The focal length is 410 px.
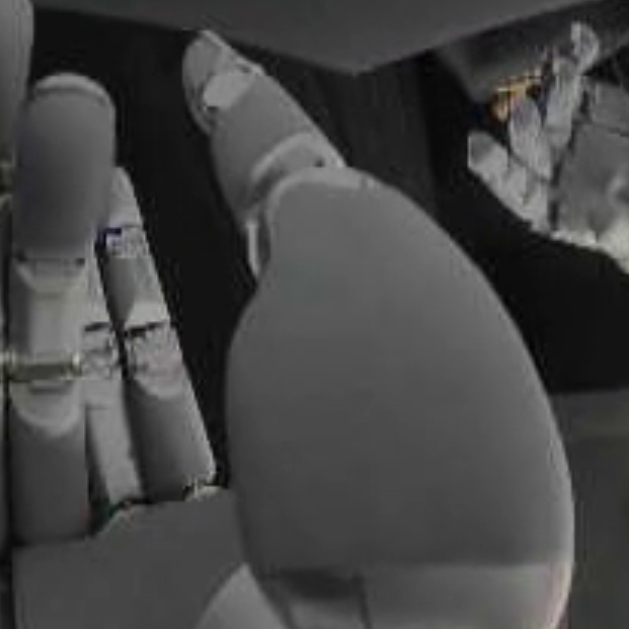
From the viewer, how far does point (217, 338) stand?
2.472ft

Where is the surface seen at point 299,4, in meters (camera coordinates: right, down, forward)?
(-0.005, -0.213, 0.314)

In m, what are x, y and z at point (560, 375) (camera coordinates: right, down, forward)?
(1.688, 0.355, 2.604)

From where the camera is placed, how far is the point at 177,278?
2.206 feet

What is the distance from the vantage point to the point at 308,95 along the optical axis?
1125mm

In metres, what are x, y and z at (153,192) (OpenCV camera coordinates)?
(-0.263, -0.161, 0.626)

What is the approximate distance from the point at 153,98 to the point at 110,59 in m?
0.101

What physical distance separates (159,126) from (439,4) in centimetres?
47.7

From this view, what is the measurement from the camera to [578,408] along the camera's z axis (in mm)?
2399

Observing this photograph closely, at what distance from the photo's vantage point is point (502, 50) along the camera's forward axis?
112.1 cm

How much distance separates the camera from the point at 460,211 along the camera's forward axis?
262.9 centimetres

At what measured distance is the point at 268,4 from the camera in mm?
297

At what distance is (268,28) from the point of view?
1.154 ft

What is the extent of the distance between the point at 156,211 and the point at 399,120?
168.3 cm

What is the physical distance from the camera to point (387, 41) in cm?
49.0
